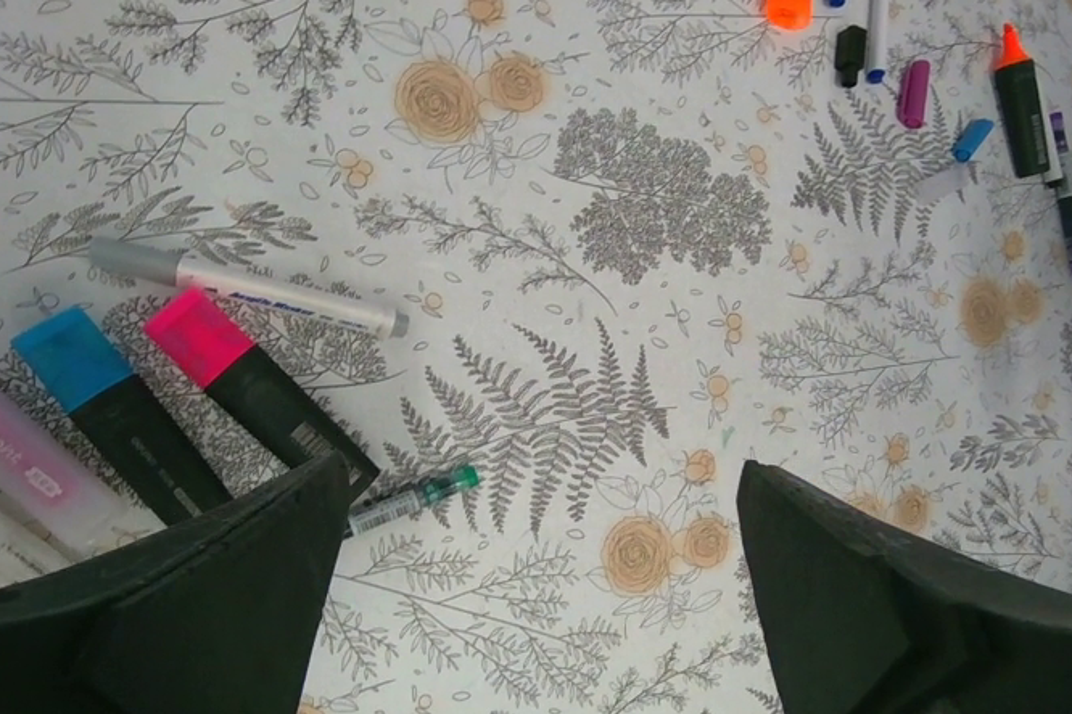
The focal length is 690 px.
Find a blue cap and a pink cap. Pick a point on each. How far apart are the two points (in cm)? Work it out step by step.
Blue cap: pixel (68, 354), depth ≈ 25.0 cm
Pink cap: pixel (193, 335), depth ≈ 26.4 cm
Offset across the image ≈ 4.0 cm
Depth offset = 26.4 − 25.0 = 1.4 cm
Distance = √(offset across the image² + depth offset²) = √(4.0² + 1.4²) = 4.2 cm
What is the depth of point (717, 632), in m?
0.363
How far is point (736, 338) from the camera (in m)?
0.375
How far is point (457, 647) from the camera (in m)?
0.313
